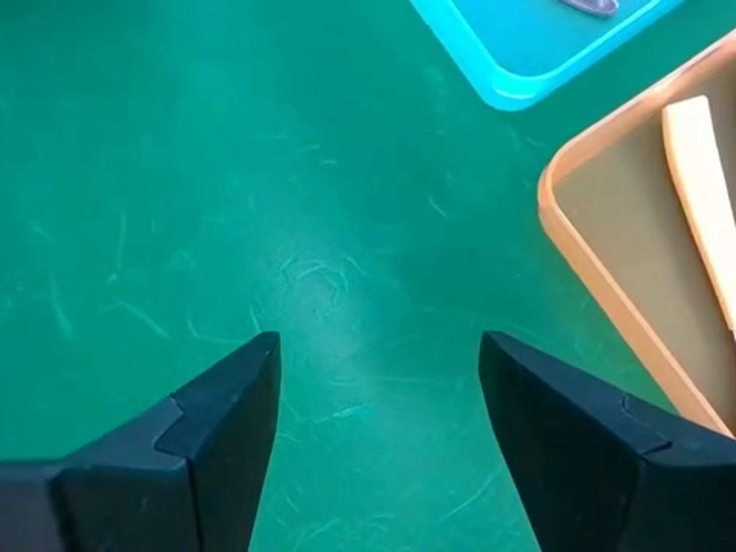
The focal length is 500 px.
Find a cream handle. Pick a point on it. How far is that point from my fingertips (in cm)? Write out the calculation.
Where the fingertips would meet: pixel (396, 361), depth ≈ 10.9 cm
Cream handle: pixel (693, 166), depth ≈ 23.6 cm
Ahead = object depth − fingertip depth = 23.6 − 10.9 = 12.7 cm
Right of the fingertips ≈ 15.5 cm
Down from the fingertips ≈ -7.1 cm
Straight-line distance = √(ahead² + right² + down²) = √(12.7² + 15.5² + (-7.1)²) = 21.3 cm
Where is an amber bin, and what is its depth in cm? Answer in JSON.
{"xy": [615, 224], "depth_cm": 25.0}
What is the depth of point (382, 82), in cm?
27.2
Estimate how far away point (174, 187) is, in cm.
29.2
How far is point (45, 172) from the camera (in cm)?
30.7
